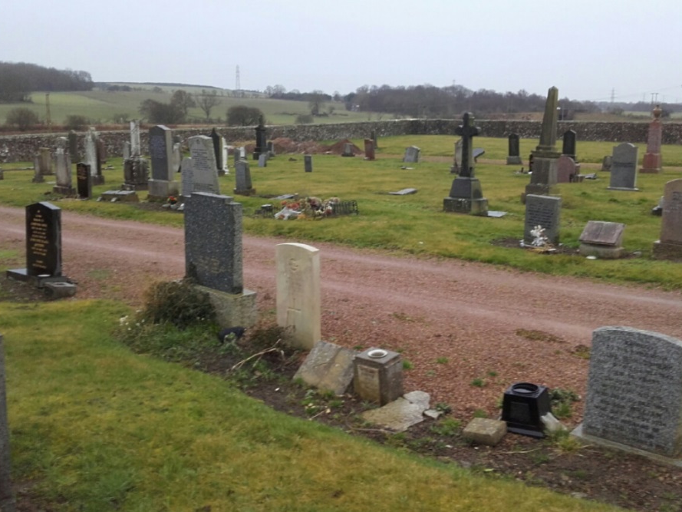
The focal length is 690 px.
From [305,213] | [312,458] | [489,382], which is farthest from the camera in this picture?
[305,213]

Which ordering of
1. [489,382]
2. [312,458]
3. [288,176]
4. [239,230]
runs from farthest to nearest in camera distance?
[288,176] → [239,230] → [489,382] → [312,458]

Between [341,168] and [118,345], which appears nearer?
[118,345]

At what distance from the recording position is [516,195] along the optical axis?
21.2m

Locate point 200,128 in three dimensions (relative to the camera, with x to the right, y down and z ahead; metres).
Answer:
(-8.07, -7.32, 39.62)

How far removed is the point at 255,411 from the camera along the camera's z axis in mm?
6395

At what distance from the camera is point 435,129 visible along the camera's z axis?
52.7 m

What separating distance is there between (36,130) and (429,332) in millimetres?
35882

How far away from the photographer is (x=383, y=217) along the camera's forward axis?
1678 centimetres

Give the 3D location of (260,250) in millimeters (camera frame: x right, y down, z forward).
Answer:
(-1625, -109, 13891)

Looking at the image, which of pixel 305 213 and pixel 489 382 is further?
pixel 305 213

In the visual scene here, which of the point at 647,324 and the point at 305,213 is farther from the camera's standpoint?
the point at 305,213

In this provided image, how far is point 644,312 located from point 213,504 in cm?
718

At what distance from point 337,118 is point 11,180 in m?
41.2

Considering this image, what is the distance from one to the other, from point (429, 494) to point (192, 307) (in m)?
4.66

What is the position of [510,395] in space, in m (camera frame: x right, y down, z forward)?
(1.52, 1.25, 6.14)

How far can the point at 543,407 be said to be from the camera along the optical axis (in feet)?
20.1

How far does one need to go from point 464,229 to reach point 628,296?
216 inches

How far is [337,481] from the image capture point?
5145 mm

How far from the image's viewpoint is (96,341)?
824 cm

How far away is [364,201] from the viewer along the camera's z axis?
19.3 metres

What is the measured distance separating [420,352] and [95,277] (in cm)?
631

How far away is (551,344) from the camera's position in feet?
27.6
